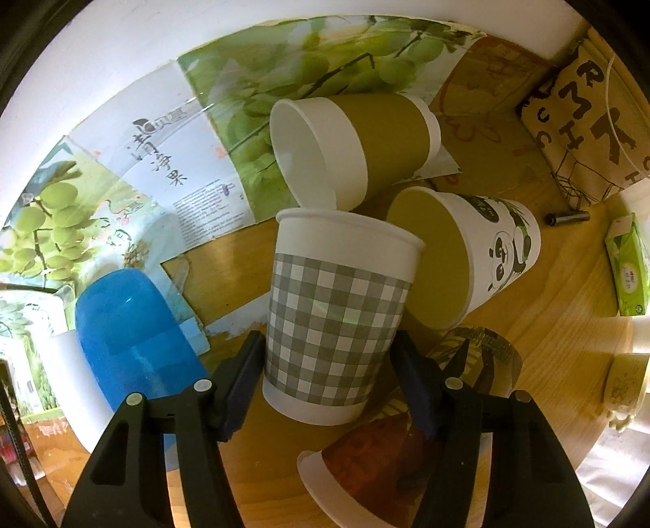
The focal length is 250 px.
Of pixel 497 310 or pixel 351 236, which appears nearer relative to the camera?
pixel 351 236

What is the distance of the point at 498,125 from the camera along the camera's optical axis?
179mm

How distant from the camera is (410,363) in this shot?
0.087 meters

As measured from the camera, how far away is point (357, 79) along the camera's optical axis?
0.348ft

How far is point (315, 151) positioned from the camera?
10.3 cm

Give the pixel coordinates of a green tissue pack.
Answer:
(628,264)

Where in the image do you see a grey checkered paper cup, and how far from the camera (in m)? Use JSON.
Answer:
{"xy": [337, 309], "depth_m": 0.086}

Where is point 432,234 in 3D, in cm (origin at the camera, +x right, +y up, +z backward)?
(4.7, 1.6, -10.2)

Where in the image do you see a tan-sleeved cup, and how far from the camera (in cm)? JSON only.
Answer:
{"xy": [358, 150], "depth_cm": 9.8}

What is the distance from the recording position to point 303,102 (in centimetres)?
9.2

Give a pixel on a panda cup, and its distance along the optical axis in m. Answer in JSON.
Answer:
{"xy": [467, 260], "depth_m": 0.085}

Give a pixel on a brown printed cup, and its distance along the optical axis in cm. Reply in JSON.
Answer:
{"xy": [378, 459], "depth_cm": 8.0}

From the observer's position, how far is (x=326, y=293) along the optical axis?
0.283 feet

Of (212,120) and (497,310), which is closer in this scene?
(212,120)

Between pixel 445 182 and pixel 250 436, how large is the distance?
0.225m

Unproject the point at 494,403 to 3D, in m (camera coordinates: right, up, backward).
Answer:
(0.059, -0.046, -0.064)

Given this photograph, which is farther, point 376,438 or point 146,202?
point 146,202

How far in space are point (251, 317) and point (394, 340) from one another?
85mm

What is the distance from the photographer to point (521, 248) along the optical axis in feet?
0.332

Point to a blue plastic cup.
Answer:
(130, 337)

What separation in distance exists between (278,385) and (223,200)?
0.121 m

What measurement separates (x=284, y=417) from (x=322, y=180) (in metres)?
0.139

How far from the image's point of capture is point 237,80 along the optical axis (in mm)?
80
